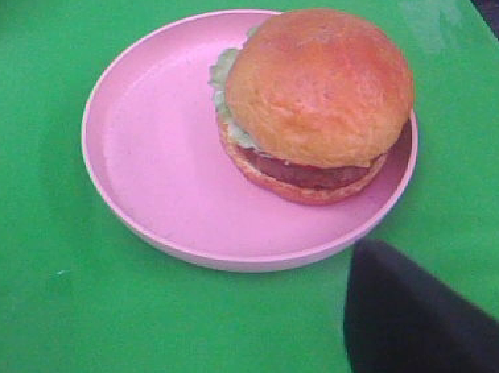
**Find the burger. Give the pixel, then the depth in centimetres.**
(316, 104), 31.4 cm

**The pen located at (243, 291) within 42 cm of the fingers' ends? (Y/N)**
Not in this picture.

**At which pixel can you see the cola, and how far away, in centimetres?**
Not in frame.

